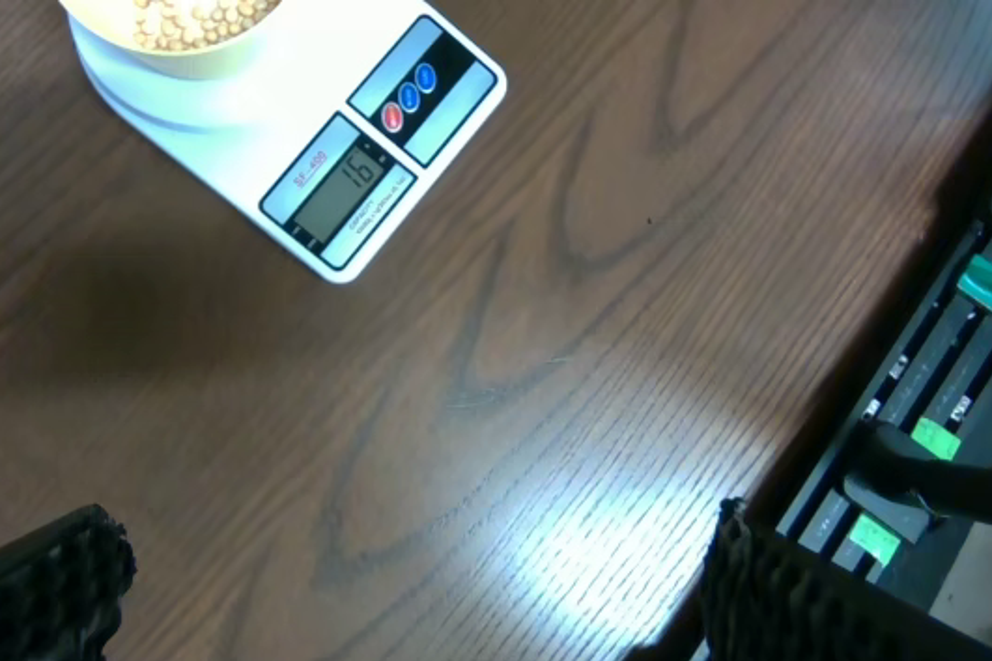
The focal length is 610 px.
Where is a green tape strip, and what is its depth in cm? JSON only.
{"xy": [871, 534], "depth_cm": 32.1}
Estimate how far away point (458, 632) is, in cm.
31.8
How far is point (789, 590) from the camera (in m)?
0.07
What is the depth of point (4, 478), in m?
0.32
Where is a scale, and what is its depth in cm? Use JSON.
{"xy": [324, 133], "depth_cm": 32.0}
